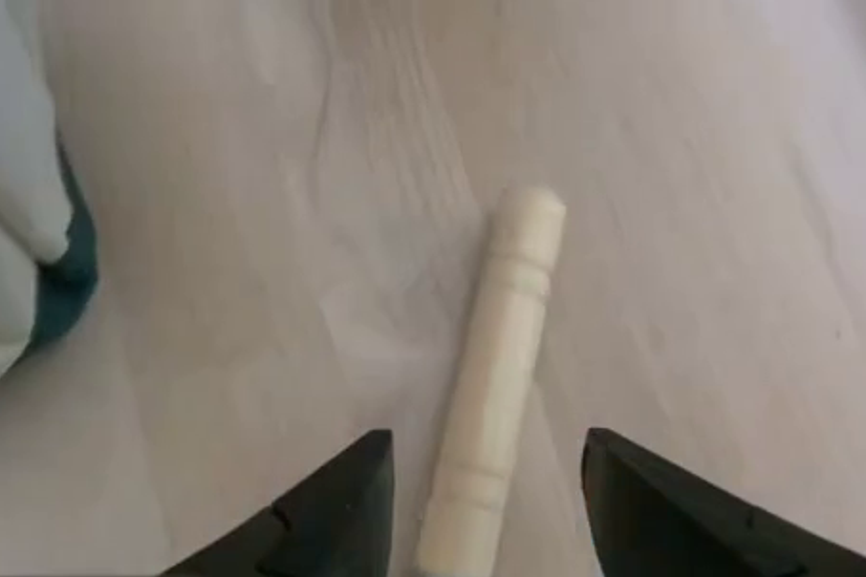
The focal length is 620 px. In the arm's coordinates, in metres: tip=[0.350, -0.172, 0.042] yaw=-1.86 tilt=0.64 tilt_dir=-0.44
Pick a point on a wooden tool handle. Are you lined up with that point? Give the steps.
Wooden tool handle: at (457, 545)
Spot straight below the gripper: (446, 472)
Offset right in the image ≈ 0.003 m
Offset up in the image ≈ -0.017 m
Image right, in the arm's axes = (cos(yaw), sin(yaw)) = (cos(-1.86), sin(-1.86)) = (-0.285, -0.958)
Image up, in the arm's axes = (-sin(yaw), cos(yaw)) = (0.958, -0.285)
Move = offset right * image right + offset up * image up = 0.003 * (-0.285, -0.958) + (-0.017) * (0.958, -0.285) = (-0.017, 0.002) m
Target = tip + move = (0.350, -0.172) + (-0.017, 0.002) = (0.333, -0.170) m
Length of the move = sqrt((-0.017)^2 + 0.002^2) = 0.017 m
Lined up (within 0.02 m)? 0.017 < 0.02, so yes
